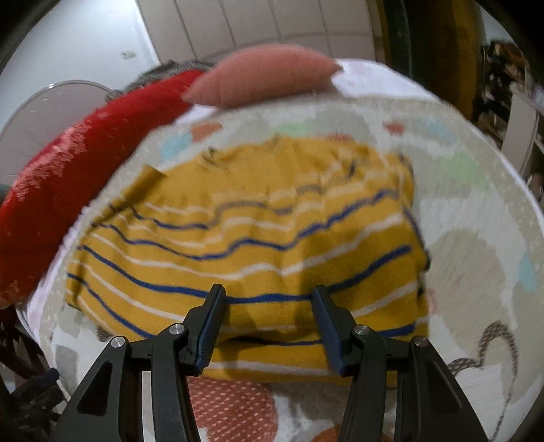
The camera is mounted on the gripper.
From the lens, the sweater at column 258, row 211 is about 172 mm away.
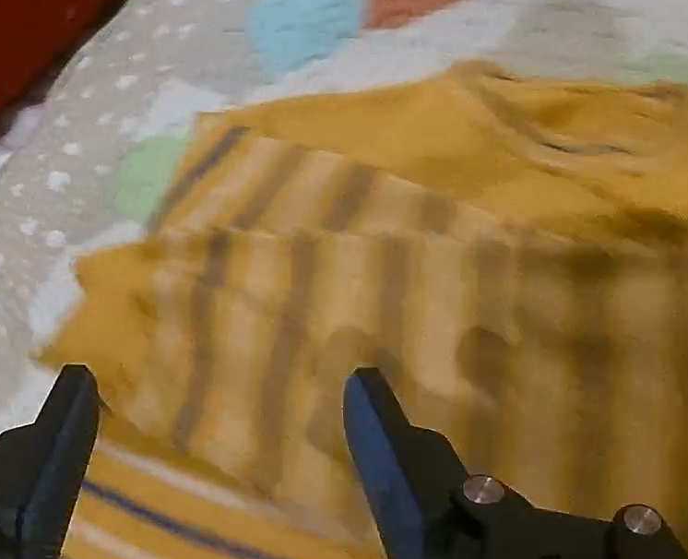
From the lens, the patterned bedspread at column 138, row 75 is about 377 mm away.
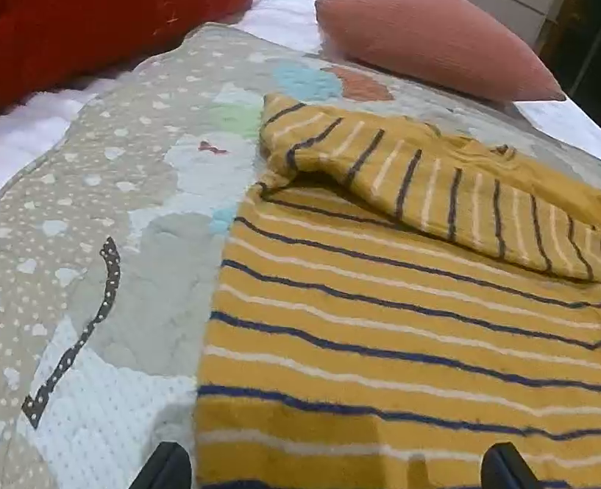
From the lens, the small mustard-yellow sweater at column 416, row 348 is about 232 mm away.
